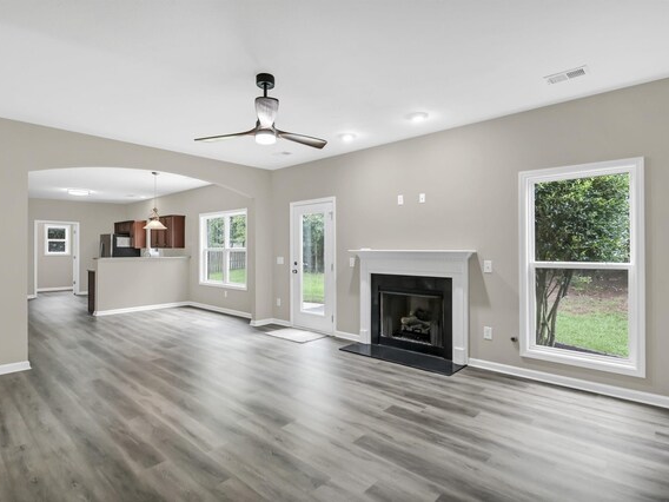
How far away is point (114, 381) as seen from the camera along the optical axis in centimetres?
379

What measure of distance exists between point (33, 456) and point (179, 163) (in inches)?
157

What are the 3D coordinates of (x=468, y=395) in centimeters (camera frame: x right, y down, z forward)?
(121, 130, 341)

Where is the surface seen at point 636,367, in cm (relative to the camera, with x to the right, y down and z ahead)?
(261, 100, 328)

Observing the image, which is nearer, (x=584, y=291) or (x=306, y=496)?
(x=306, y=496)

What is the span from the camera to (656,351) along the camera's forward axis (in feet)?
10.5

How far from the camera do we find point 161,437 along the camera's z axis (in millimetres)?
2643

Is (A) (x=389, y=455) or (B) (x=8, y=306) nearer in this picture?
(A) (x=389, y=455)

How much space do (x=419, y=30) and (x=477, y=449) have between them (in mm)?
2788

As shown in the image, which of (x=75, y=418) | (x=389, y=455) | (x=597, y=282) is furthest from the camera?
(x=597, y=282)

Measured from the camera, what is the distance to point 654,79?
3.19 m

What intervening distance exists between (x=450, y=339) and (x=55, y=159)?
16.5 feet

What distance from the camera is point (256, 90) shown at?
3.37 m

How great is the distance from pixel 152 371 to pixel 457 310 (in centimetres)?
347

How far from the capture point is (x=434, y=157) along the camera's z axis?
459cm

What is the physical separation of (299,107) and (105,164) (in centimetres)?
272

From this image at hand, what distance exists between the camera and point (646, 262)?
3.24 m

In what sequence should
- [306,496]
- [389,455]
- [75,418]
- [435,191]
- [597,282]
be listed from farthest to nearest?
[435,191], [597,282], [75,418], [389,455], [306,496]

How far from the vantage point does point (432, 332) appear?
15.4 ft

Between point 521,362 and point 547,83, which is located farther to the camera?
point 521,362

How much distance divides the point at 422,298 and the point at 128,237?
8139mm

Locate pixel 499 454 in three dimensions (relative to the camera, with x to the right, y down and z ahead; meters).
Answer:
(1.07, 1.31, 2.44)

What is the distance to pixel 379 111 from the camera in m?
3.92
